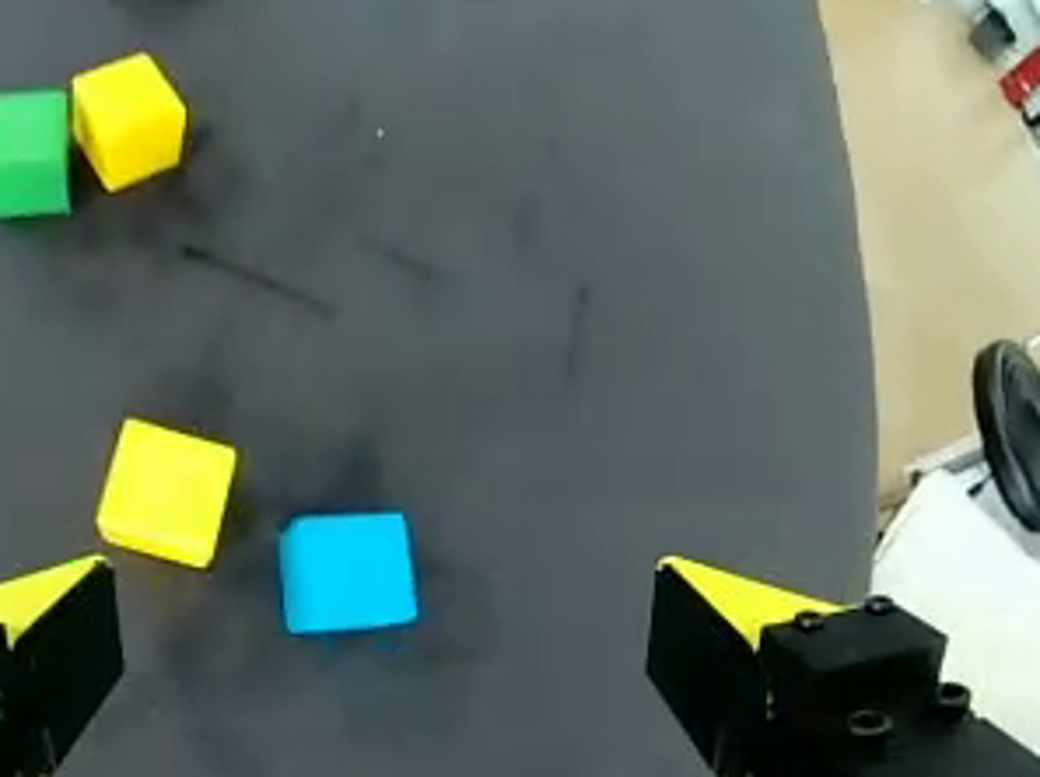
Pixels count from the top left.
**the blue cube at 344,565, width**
3.4 centimeters wide.

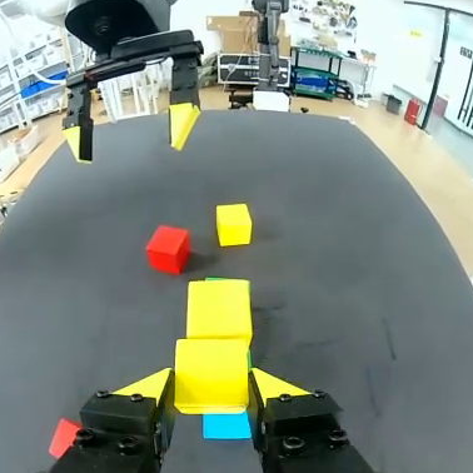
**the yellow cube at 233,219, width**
3.3 centimeters wide.

